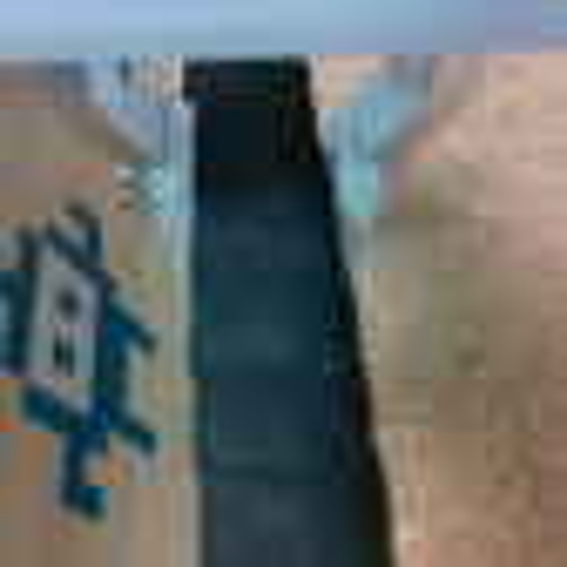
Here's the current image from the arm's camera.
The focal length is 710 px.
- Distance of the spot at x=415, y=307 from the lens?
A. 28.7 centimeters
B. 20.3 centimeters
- A.
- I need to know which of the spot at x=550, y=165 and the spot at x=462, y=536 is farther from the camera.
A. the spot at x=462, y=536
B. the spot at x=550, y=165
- B.
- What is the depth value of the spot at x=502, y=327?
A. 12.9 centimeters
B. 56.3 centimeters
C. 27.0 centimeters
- C.
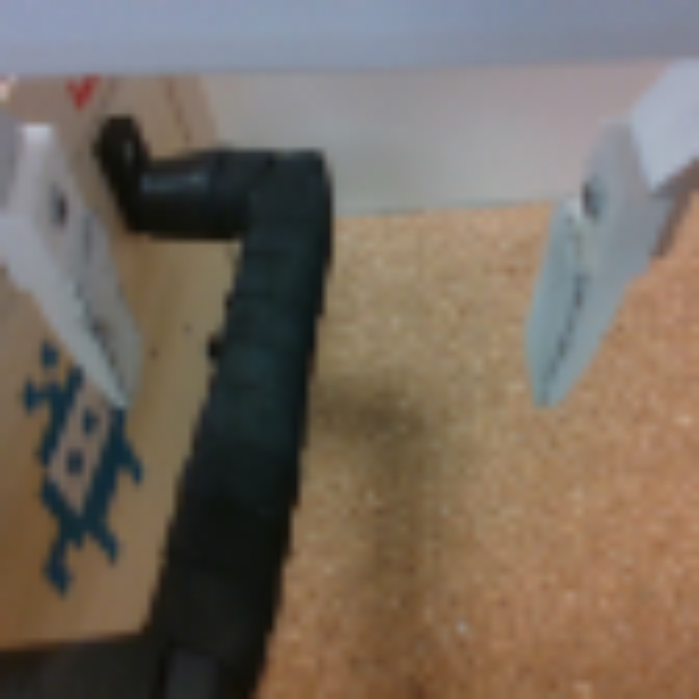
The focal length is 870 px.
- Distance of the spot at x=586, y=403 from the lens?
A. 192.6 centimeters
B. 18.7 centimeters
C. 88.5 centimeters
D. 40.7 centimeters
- D.
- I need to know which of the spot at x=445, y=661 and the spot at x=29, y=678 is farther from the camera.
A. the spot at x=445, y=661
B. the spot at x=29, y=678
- A.
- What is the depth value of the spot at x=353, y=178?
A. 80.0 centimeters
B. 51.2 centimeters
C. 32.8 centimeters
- B.
